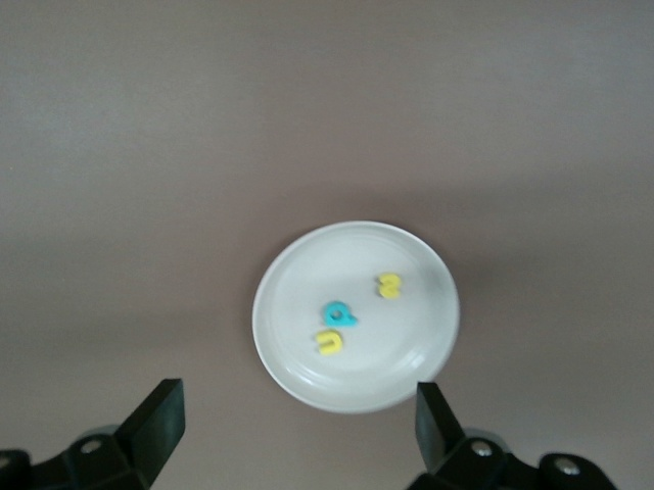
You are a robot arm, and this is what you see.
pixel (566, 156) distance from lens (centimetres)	37.9
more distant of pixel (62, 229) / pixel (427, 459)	pixel (62, 229)
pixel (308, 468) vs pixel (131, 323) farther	pixel (308, 468)
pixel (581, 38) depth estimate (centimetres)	35.3
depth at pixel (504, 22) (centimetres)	34.5
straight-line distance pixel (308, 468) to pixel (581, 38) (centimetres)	51.7
